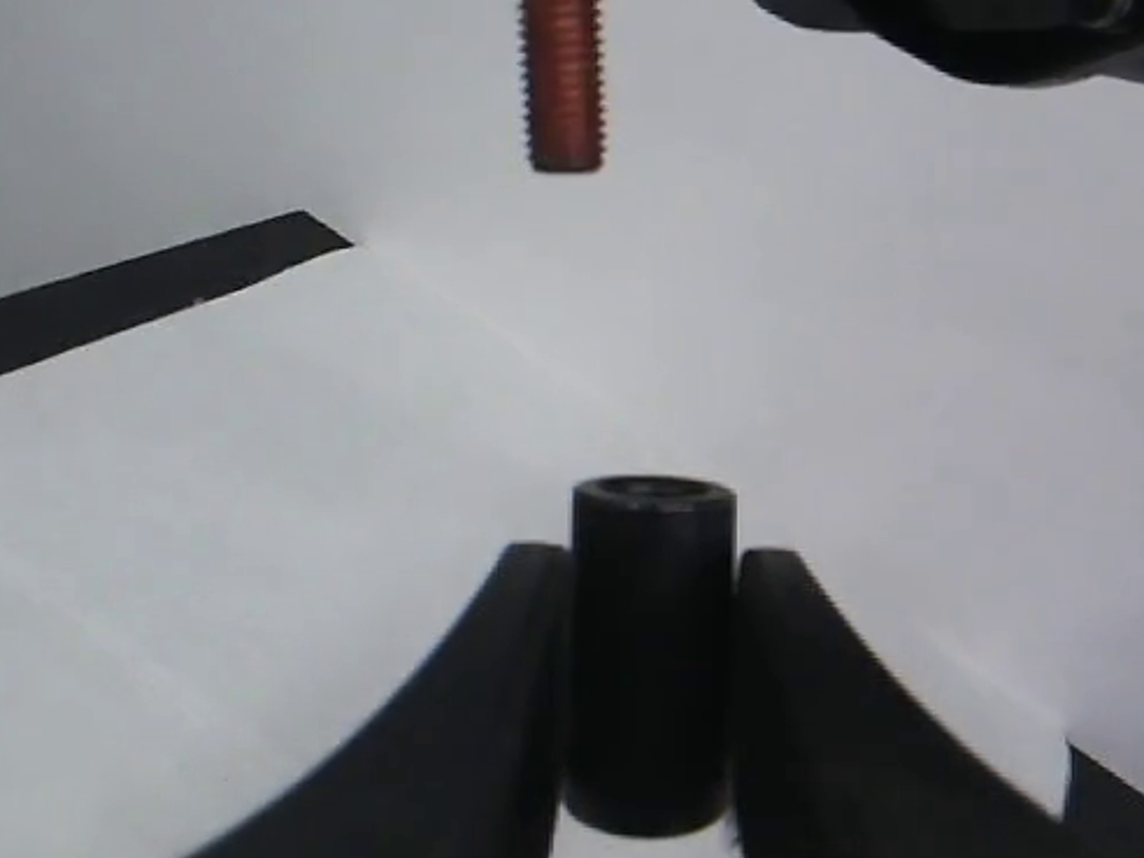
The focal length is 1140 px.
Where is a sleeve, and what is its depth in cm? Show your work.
Pixel: (647, 666)
Edges: (646, 838), (656, 478)
Span in the image = √((656 − 646)² + (838 − 478)²) = 360 px
Real span ≈ 3.4 cm
Depth = focal length × real span / span in the image = 1140 × 3.4 / 360 = 10.8 cm
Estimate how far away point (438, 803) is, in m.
0.071
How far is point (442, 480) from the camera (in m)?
0.672
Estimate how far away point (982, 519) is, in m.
0.713
